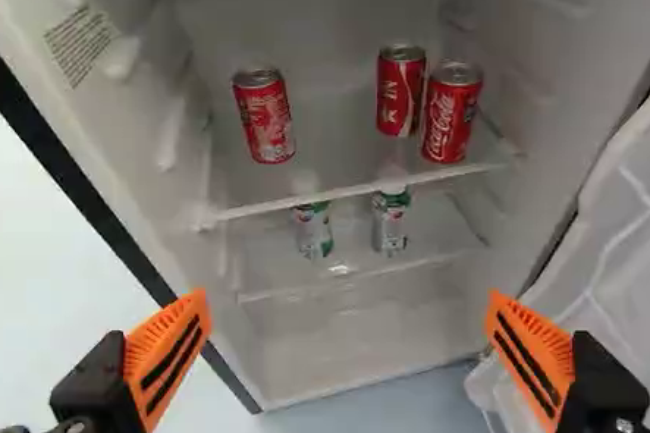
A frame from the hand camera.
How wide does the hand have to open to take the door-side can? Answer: around 0.053 metres
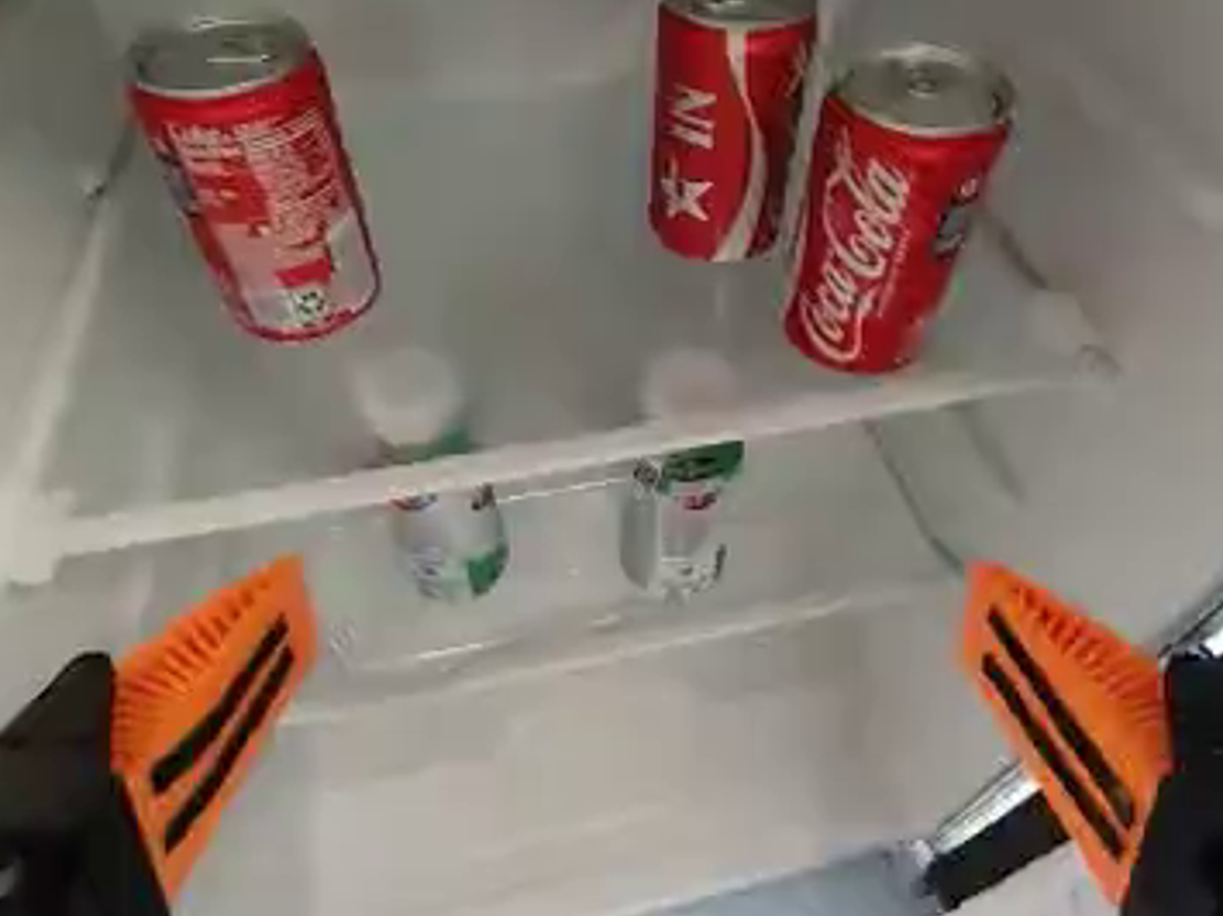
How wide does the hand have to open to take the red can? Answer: around 0.054 metres
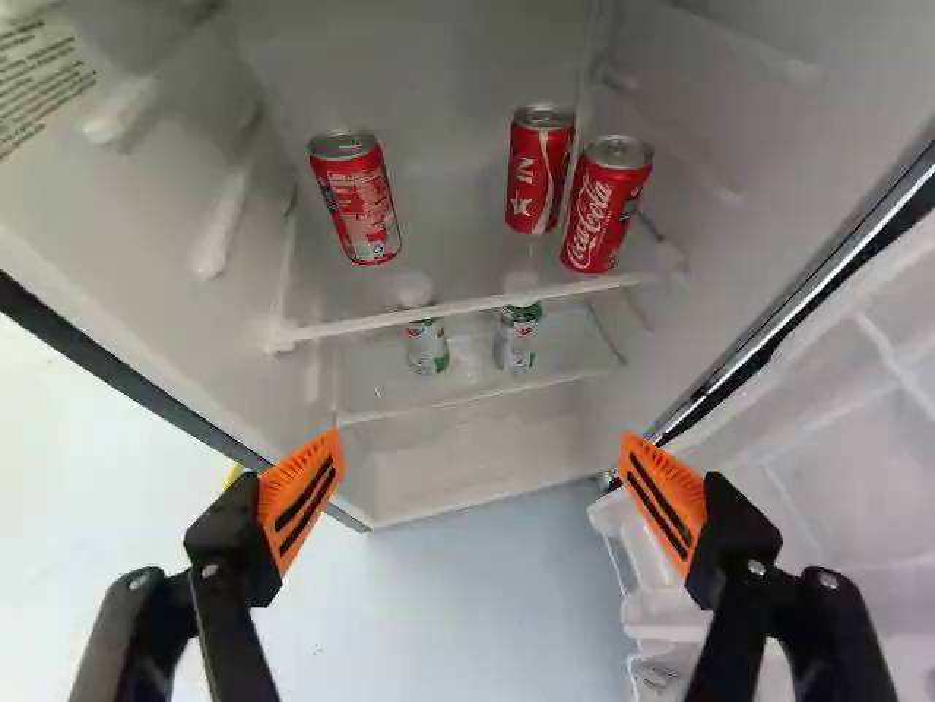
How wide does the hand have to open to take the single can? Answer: around 0.056 metres
